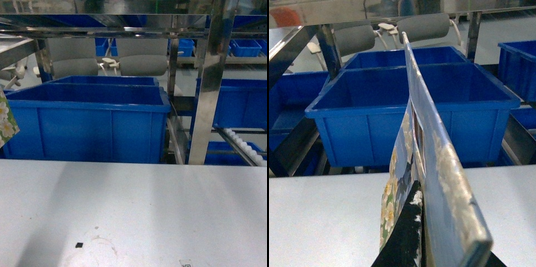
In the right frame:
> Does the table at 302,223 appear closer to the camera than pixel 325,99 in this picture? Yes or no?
Yes
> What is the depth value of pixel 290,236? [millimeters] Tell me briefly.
The camera sees pixel 290,236 at a depth of 405 millimeters.
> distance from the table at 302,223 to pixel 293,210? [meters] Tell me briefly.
The segment joining the table at 302,223 and pixel 293,210 has a length of 0.040 meters.
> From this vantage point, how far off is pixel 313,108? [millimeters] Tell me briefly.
The estimated depth of pixel 313,108 from the camera is 517 millimeters.
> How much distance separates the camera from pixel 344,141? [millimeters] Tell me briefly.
From the viewpoint of this photo, pixel 344,141 is 536 millimeters away.
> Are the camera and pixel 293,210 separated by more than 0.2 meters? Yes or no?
Yes
